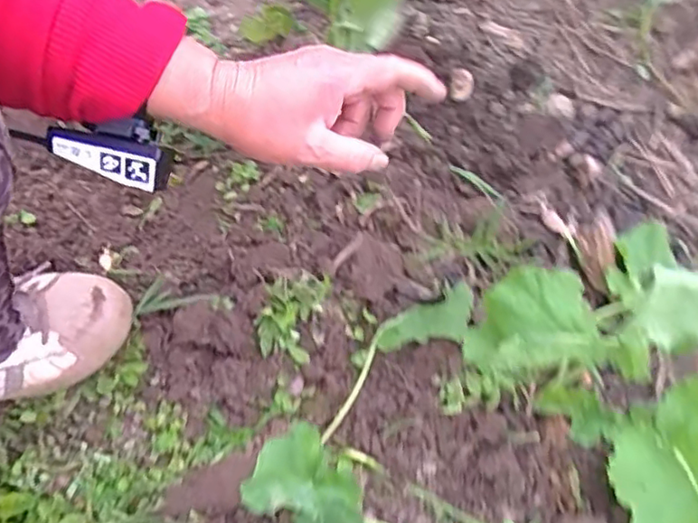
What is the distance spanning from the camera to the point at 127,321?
1.723ft

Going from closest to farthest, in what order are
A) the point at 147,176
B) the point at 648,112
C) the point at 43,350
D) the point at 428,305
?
the point at 147,176 < the point at 43,350 < the point at 428,305 < the point at 648,112

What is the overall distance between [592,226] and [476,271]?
118 mm

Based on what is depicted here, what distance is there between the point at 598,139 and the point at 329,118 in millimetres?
375

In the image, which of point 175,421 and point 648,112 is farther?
point 648,112

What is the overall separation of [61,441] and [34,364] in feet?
0.23

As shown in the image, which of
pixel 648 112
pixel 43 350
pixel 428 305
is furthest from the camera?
pixel 648 112

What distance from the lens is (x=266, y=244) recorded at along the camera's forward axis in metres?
0.57

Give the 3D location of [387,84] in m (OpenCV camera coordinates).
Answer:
(0.024, -0.109, 0.379)

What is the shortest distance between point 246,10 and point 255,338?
0.41 meters

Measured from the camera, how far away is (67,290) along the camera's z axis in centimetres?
52.7

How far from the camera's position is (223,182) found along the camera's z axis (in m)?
0.62

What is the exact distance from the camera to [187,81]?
36.3 centimetres

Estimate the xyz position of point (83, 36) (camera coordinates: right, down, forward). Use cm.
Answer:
(-14.3, -12.2, 34.5)

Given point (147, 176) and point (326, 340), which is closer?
point (147, 176)

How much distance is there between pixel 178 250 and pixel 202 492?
0.706ft

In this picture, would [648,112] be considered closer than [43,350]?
No

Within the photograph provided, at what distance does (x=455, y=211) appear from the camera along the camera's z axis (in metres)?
0.58

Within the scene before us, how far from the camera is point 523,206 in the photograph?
58.6 centimetres

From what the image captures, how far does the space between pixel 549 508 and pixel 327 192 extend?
352 millimetres

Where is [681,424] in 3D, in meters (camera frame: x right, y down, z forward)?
(0.214, 0.105, 0.391)

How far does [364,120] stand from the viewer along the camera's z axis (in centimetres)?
44.9

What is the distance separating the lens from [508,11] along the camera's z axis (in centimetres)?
75.2
